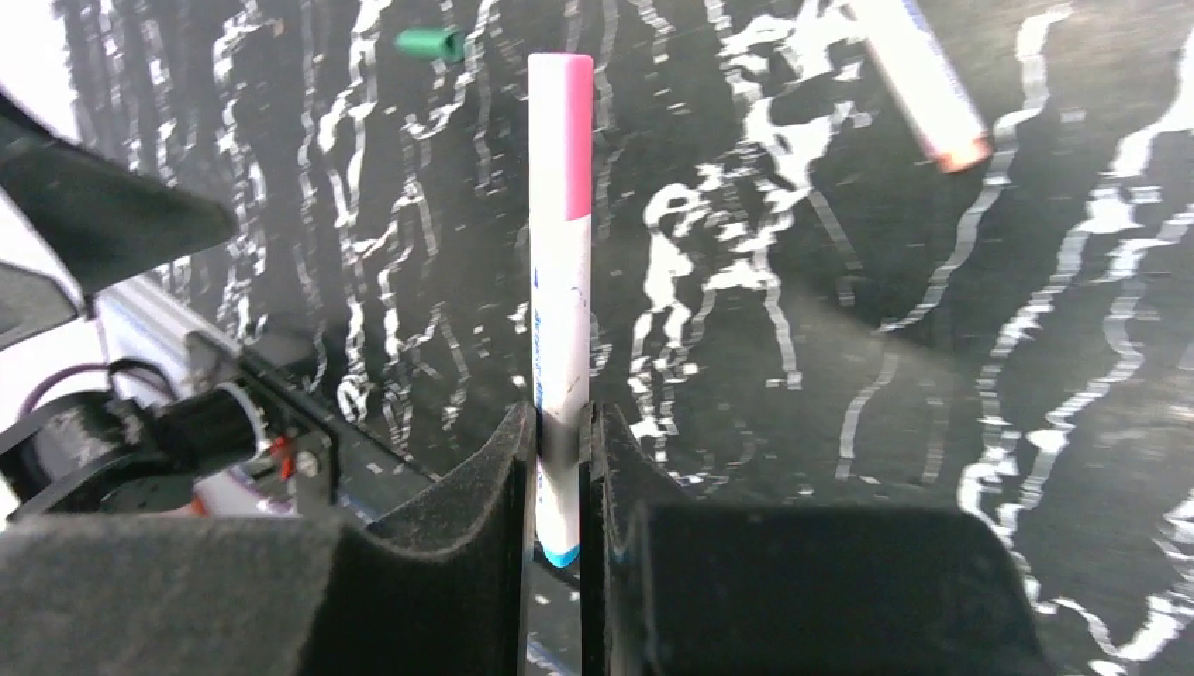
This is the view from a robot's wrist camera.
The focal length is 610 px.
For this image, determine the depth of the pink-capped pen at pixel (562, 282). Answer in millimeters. The camera is 127 mm from the pink-capped pen at pixel (562, 282).
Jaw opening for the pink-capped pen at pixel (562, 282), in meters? Approximately 0.012 m.
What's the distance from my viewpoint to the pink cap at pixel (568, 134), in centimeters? Roughly 11.4 cm.
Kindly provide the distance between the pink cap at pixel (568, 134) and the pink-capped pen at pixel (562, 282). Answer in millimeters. 29 mm
